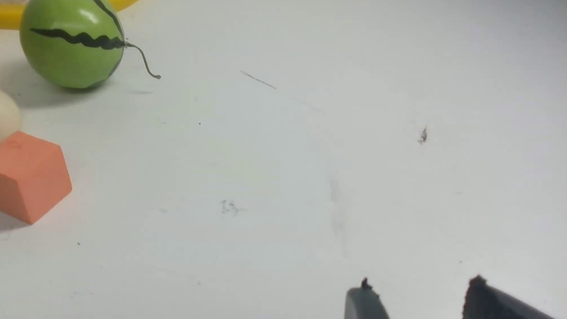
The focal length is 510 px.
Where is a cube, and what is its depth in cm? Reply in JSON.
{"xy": [22, 173], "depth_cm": 28.1}
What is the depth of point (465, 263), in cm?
26.7
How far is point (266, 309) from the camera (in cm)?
25.1
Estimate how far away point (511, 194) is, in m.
0.303
